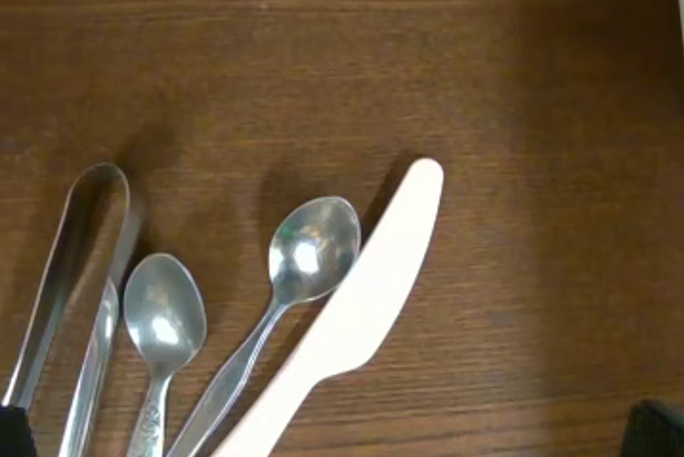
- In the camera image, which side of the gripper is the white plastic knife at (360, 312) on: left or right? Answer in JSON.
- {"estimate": "right"}
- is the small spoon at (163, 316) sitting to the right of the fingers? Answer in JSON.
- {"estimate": false}
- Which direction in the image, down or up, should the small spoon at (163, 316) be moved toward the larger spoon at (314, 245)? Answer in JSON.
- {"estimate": "up"}
